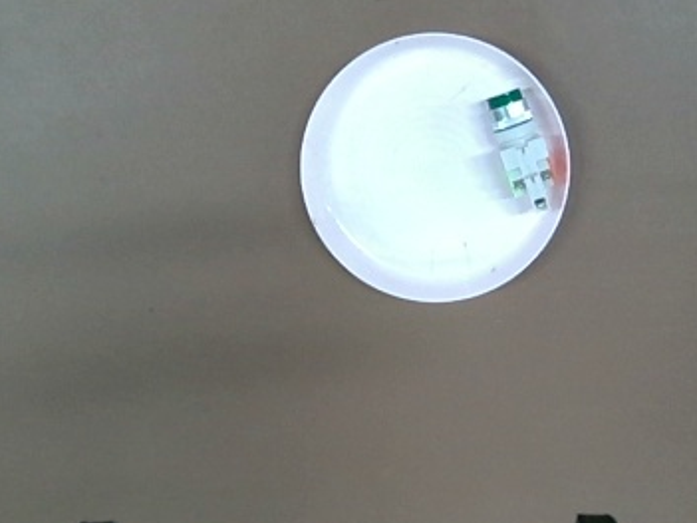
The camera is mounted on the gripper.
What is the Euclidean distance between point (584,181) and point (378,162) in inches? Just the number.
5.7

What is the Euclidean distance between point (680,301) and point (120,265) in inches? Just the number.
16.1

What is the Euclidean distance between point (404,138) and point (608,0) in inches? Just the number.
6.4

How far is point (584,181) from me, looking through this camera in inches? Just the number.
20.6

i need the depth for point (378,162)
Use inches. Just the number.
21.1

